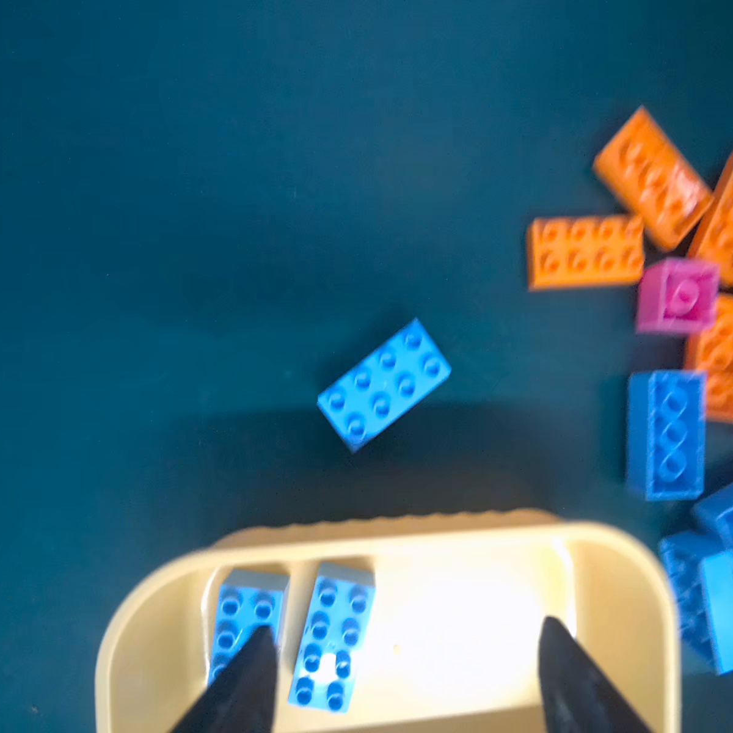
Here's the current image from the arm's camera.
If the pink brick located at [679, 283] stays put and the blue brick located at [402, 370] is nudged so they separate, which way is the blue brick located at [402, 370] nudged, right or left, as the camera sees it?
left
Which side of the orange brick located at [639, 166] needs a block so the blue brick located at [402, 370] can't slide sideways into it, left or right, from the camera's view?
left
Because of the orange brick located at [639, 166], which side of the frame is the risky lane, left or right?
right
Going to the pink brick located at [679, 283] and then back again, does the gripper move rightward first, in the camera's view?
yes
